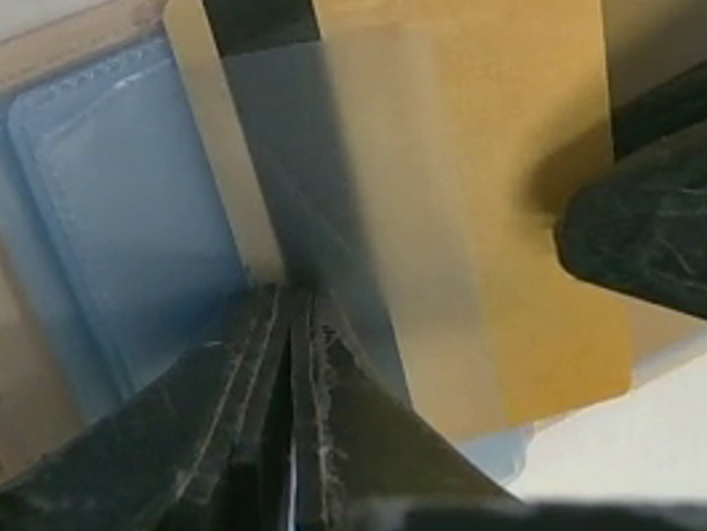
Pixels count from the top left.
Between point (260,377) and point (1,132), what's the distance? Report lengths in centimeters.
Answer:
4.5 centimeters
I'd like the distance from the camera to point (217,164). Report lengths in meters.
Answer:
0.134 meters
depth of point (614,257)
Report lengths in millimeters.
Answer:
140 millimeters
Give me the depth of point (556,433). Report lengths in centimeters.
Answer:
20.2 centimeters
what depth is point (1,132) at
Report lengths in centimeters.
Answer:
12.4 centimeters
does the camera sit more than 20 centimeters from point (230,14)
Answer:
no
